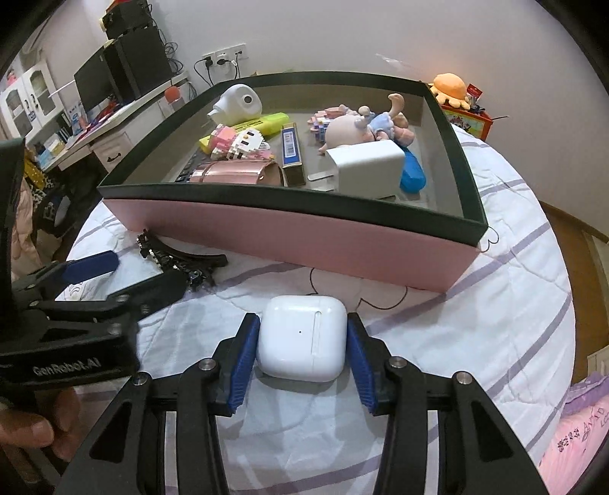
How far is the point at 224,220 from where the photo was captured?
127 mm

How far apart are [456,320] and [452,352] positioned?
20 millimetres

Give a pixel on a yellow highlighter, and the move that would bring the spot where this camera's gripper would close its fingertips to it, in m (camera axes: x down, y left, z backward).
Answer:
(259,123), offset (-0.180, 0.044, -0.084)

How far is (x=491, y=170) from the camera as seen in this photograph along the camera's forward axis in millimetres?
173

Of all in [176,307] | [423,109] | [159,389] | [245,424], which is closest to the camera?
[159,389]

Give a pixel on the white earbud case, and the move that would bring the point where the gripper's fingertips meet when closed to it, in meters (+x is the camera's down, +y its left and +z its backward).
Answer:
(303, 345), offset (0.001, 0.000, 0.030)

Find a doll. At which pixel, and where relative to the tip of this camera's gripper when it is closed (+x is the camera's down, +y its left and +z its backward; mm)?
[358,127], offset (-139, -43, -27)

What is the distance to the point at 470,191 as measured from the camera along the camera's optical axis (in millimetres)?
94

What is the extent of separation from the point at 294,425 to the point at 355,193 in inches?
5.63

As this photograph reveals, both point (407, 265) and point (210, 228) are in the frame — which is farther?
point (210, 228)

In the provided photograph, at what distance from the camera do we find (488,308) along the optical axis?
0.359 feet

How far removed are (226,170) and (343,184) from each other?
0.238 ft

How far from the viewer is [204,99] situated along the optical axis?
0.791 ft

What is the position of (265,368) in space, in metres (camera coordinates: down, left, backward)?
(0.050, 0.016, -0.100)

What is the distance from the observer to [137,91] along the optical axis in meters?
0.648

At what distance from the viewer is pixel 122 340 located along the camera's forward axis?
7.0 cm

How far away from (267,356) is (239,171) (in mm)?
101

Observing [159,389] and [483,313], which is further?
[483,313]

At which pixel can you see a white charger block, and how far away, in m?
(367, 167), 0.133 m

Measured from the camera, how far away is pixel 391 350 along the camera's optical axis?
0.110 m

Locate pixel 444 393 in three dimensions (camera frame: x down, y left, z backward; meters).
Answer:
(0.046, -0.050, -0.061)

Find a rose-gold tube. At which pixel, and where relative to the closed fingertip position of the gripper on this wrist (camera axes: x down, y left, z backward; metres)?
(236, 173), offset (-0.087, 0.038, 0.003)
